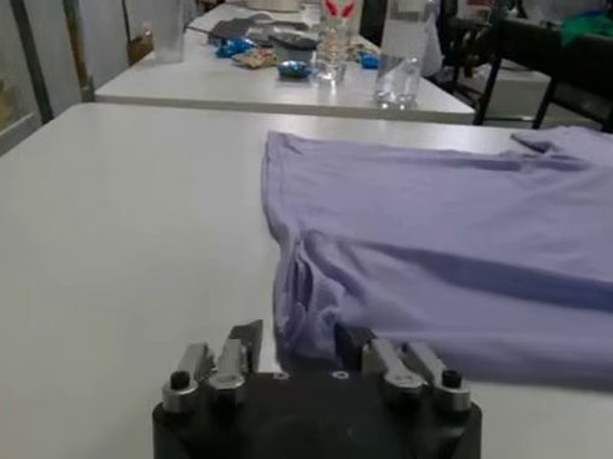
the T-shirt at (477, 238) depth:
33.3 centimetres
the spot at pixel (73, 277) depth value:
25.3 centimetres
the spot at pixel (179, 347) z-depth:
21.6 centimetres
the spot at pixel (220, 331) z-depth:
22.9 centimetres
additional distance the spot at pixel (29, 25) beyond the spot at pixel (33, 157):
117.2 centimetres
